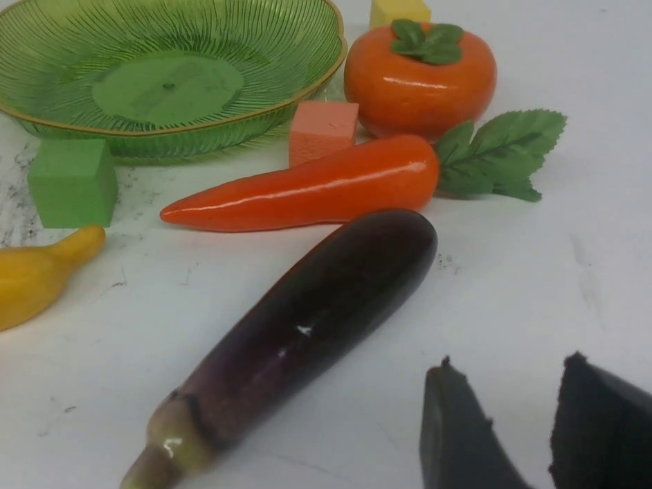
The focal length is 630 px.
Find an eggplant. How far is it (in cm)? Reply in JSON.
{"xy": [311, 318], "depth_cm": 24.1}
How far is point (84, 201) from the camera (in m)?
0.33
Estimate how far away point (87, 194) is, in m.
0.32
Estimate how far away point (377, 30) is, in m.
0.37
